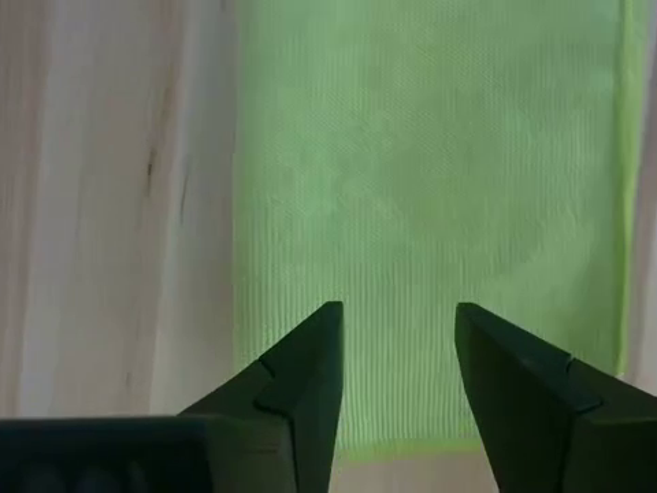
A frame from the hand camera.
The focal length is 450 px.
Need depth of the spot at pixel (468,184) from the camera. Measure in millimetres. A rough figure will do. Digits only.
Answer: 166
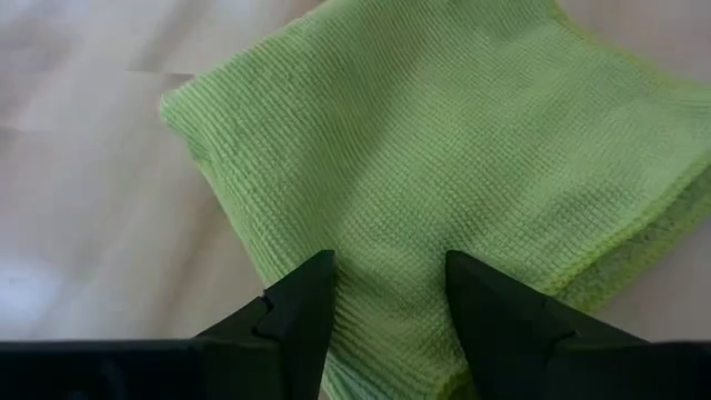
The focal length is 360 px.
Need depth of the spot at pixel (191,308) from the camera. Measure in millimetres. A rough figure will do. Digits only.
Answer: 109
